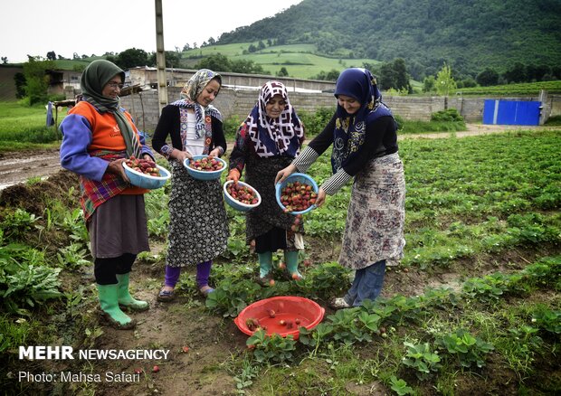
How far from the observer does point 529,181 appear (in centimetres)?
755

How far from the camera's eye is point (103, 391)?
233 centimetres

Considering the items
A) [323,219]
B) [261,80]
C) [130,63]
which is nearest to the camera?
[323,219]

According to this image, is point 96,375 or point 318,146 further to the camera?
point 318,146

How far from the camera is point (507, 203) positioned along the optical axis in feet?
19.7

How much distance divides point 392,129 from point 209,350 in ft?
6.76

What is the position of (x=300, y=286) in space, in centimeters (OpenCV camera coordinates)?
(18, 78, 337)

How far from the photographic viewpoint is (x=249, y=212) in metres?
3.57

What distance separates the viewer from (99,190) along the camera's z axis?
8.93 ft

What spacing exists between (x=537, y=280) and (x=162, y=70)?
26.0 feet

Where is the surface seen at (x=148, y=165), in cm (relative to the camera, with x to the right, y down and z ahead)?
(-94, -24, 272)

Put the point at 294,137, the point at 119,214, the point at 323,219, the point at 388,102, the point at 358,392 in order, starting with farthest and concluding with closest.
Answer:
the point at 388,102 > the point at 323,219 > the point at 294,137 > the point at 119,214 > the point at 358,392

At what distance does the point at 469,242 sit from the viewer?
4.69 metres

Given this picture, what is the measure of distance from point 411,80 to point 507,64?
1869 centimetres

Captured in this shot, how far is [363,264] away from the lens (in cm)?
295

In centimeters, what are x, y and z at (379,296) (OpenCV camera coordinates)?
(81, 81, 313)

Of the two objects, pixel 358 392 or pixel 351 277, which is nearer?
pixel 358 392

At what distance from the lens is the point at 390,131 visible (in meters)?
2.77

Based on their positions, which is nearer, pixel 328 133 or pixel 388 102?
pixel 328 133

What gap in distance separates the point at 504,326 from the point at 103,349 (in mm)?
2981

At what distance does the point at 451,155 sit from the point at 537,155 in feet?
7.02

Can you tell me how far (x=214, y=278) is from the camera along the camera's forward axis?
372 cm

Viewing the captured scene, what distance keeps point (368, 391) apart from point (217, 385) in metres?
0.90
